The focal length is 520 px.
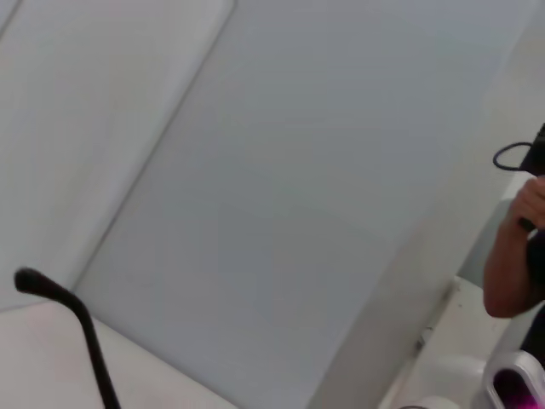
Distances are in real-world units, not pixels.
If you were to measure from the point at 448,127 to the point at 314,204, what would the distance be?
0.210 m

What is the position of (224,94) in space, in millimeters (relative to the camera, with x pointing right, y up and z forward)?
(-63, 166, 765)

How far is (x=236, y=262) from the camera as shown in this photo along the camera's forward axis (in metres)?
0.755

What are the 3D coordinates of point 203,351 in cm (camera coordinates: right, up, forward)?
(-9.2, -21.1, 75.9)

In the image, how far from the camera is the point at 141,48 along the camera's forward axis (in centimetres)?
62.1

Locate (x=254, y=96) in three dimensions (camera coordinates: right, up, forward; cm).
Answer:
(-1.9, 16.1, 75.8)

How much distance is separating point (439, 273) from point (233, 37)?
1.031 meters

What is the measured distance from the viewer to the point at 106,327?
772 millimetres

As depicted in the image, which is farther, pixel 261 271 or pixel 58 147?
pixel 261 271

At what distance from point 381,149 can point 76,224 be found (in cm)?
42.9

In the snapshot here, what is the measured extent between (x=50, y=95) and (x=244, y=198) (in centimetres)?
31.6

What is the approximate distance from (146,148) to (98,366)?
309 mm

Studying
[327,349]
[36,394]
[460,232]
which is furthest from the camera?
[460,232]

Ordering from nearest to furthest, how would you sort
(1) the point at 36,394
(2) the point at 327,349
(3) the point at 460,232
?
(1) the point at 36,394, (2) the point at 327,349, (3) the point at 460,232

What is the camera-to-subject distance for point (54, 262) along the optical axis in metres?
0.697

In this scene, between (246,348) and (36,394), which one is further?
(246,348)

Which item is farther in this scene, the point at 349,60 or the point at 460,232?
the point at 460,232

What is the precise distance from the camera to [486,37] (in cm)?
70.9

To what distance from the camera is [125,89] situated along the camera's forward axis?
0.635 meters

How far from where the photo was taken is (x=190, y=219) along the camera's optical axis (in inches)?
30.24

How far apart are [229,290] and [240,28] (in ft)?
1.260

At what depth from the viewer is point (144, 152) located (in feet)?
2.514

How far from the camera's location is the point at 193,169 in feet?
2.524
